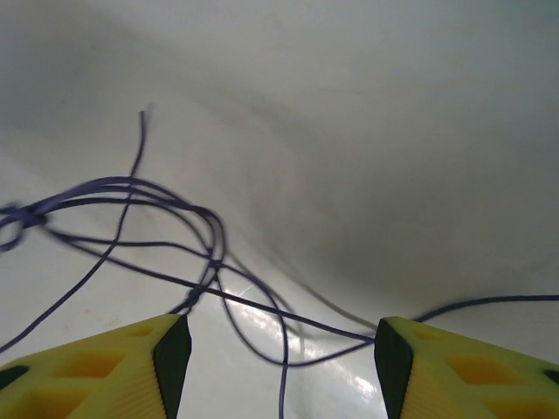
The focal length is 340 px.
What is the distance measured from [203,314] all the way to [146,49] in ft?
0.40

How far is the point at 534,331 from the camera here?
0.11 meters

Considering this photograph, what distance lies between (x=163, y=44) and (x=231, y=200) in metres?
0.08

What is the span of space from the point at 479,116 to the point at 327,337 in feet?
0.32

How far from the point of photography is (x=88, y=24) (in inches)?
6.56

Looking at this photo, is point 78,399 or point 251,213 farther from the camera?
point 251,213

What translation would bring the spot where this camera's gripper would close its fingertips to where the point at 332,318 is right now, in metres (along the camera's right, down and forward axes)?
(0.020, 0.009, 0.039)

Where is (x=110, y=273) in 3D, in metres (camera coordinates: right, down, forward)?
(-0.082, 0.031, 0.167)

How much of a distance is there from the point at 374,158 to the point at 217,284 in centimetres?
8.3

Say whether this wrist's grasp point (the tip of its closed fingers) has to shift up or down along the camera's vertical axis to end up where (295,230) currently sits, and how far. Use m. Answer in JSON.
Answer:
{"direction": "up", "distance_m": 0.025}

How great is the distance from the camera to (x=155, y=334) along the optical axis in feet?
0.25

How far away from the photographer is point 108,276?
0.550 ft

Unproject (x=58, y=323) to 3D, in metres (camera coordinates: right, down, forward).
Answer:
(-0.116, 0.060, 0.180)

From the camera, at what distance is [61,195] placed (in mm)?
176

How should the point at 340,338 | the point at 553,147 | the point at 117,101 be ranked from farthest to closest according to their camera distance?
the point at 117,101
the point at 340,338
the point at 553,147

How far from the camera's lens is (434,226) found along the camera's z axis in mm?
120

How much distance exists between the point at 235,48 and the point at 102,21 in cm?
7.4

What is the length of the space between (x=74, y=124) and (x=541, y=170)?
20.0 cm

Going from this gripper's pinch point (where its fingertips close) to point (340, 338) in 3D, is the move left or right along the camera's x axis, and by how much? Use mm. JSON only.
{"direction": "right", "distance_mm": 23}

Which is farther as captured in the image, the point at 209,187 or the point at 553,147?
the point at 209,187

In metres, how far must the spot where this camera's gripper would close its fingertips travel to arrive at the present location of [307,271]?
0.04

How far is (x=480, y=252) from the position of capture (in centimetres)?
11.6

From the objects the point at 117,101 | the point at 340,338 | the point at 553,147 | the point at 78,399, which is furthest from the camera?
the point at 117,101

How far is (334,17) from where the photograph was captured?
12.9 cm

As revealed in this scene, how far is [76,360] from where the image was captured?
6.9cm

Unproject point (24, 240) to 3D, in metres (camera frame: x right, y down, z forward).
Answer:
(-0.139, 0.017, 0.186)
